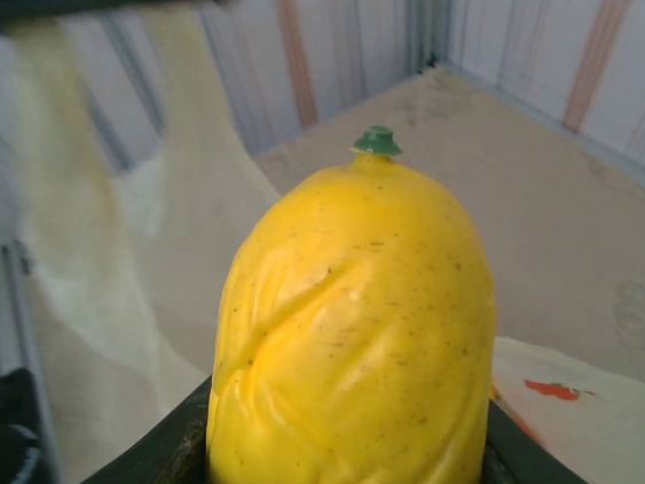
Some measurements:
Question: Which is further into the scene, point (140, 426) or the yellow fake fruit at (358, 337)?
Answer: Point (140, 426).

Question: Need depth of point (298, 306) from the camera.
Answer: Approximately 0.070 meters.

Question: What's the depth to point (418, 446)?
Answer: Approximately 0.065 meters.

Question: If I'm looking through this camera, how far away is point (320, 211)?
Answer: Approximately 0.075 meters.

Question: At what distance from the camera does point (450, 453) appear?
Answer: Approximately 0.068 meters.

